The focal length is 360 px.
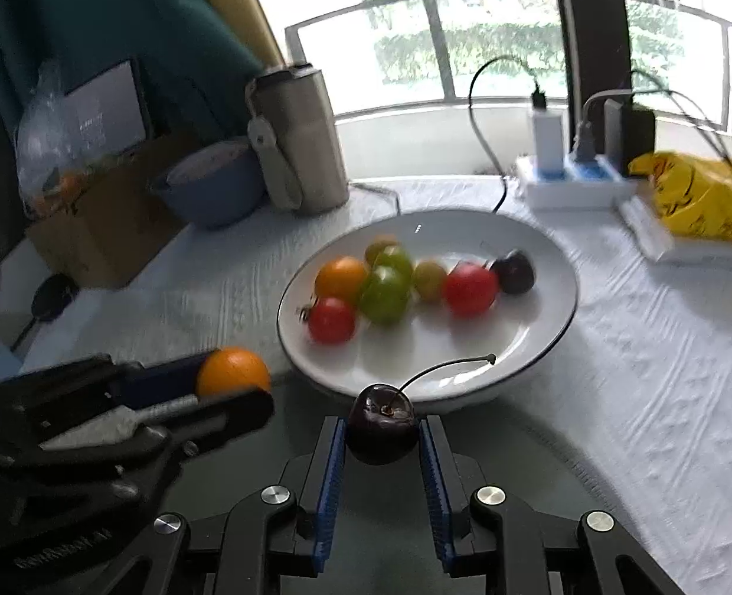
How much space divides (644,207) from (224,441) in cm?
32.6

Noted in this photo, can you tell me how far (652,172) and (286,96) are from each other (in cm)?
32.7

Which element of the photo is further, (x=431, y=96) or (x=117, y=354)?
(x=431, y=96)

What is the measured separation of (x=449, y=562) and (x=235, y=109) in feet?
1.581

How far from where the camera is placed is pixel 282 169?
1.112ft

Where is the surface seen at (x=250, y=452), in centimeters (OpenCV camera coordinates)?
(-6.5, 8.4, 18.1)

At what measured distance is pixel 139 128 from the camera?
0.419m

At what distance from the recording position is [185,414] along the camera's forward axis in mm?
110

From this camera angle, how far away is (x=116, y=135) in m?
0.407

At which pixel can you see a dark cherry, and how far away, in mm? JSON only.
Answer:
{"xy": [382, 429], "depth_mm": 112}

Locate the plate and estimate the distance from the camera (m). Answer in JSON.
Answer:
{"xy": [548, 305], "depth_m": 0.187}

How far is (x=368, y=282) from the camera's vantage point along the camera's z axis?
21.1 centimetres

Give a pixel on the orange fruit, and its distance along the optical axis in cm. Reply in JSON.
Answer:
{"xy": [232, 370], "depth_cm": 14.1}

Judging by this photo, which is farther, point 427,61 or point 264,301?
point 427,61

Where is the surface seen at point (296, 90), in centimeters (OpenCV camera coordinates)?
(-6.7, -19.6, 30.0)

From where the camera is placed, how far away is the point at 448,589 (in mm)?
106

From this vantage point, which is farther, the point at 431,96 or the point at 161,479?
the point at 431,96

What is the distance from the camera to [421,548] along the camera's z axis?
0.401ft

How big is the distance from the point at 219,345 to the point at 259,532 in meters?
0.220

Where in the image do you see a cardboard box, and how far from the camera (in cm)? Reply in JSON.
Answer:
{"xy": [95, 228], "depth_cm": 34.2}

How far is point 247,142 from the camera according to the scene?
437 millimetres
